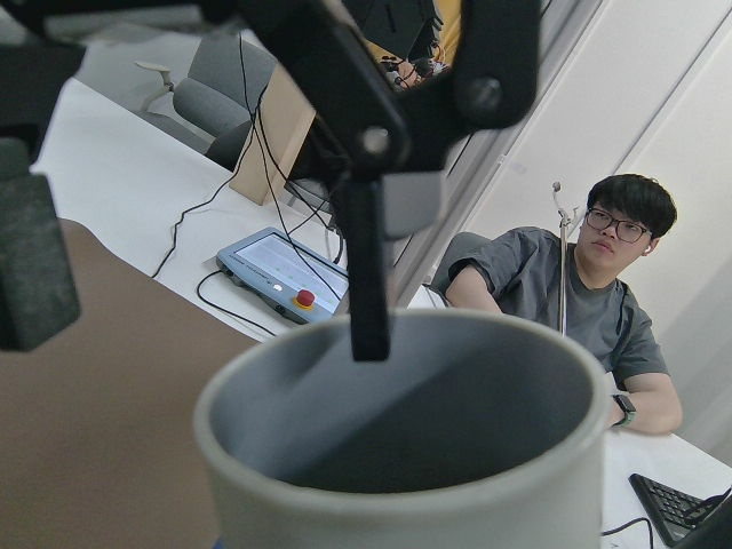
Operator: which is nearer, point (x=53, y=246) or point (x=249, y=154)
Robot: Point (x=53, y=246)
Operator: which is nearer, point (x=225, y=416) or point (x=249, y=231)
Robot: Point (x=225, y=416)
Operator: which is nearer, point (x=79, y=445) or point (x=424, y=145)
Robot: Point (x=424, y=145)
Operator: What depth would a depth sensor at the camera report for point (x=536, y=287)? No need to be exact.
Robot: 130 cm
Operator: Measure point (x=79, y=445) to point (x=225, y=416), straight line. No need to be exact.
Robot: 36 cm
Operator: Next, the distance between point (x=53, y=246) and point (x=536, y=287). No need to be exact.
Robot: 127 cm
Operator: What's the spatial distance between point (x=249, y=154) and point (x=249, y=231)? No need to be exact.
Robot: 21 cm
